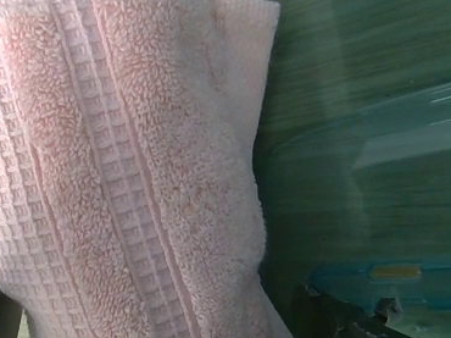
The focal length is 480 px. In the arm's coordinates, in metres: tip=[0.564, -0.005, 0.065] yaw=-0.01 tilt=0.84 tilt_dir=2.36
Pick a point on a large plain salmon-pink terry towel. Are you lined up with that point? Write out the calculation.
Large plain salmon-pink terry towel: at (92, 97)
Going straight down, the gripper lands at: (153, 291)
Error right in the picture: about 0.003 m
Error up in the picture: about 0.060 m
Picture right, in the arm's axes = (cos(yaw), sin(yaw)) = (cos(-0.01), sin(-0.01)) = (1.000, -0.010)
Picture up, in the arm's axes = (-sin(yaw), cos(yaw)) = (0.010, 1.000)
Move = error right * picture right + error up * picture up = 0.003 * (1.000, -0.010) + 0.060 * (0.010, 1.000) = (0.004, 0.060) m
Target = tip + move = (0.564, -0.005) + (0.004, 0.060) = (0.568, 0.055) m
Length of the move = sqrt(0.004^2 + 0.060^2) = 0.060 m
Lined up (within 0.02 m)? 0.060 >= 0.02, so no
